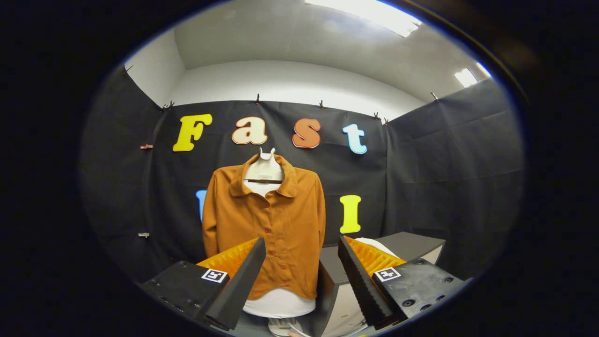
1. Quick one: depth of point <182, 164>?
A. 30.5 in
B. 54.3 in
A. 30.5 in
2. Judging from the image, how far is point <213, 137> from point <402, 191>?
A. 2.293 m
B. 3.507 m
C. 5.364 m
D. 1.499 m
D. 1.499 m
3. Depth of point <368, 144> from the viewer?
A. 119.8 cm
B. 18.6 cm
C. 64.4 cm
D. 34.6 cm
A. 119.8 cm
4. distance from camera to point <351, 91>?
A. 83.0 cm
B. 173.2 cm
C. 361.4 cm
B. 173.2 cm
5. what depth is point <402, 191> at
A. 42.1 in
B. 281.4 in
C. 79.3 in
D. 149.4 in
A. 42.1 in
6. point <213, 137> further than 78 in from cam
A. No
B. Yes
A. No
